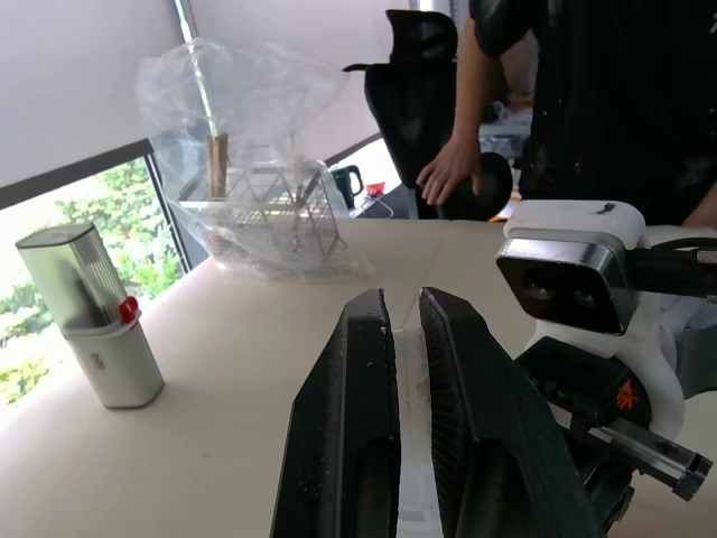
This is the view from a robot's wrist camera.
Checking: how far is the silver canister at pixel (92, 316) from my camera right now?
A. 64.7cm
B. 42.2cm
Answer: B.
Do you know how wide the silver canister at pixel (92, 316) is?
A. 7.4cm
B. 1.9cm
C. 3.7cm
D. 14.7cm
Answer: A.
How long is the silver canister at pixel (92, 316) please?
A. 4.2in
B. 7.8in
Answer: B.
